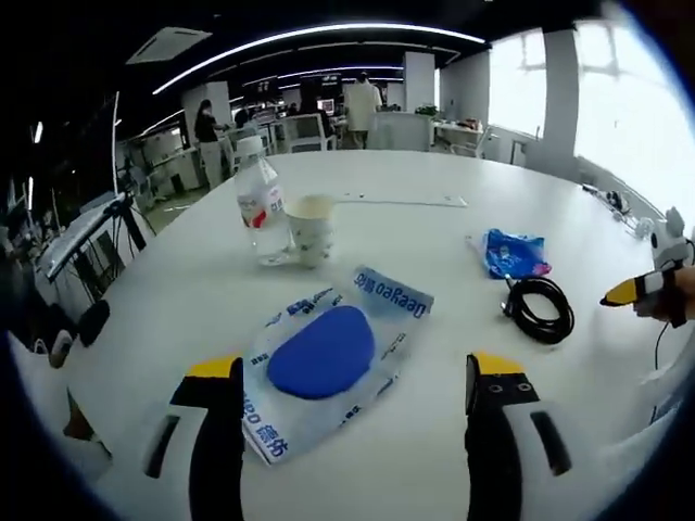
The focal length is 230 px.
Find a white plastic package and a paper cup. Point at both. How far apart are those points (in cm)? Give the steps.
White plastic package: at (283, 423), depth ≈ 14.2 cm
Paper cup: at (310, 214), depth ≈ 26.8 cm
Offset in the image plane ≈ 18.5 cm
Depth offset = 26.8 - 14.2 = 12.6 cm
Distance = sqrt(offset in the image plane^2 + depth offset^2) = sqrt(18.5^2 + 12.6^2) = 22.4 cm
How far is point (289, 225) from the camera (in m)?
0.276
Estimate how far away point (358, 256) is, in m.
0.326
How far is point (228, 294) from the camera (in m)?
0.269
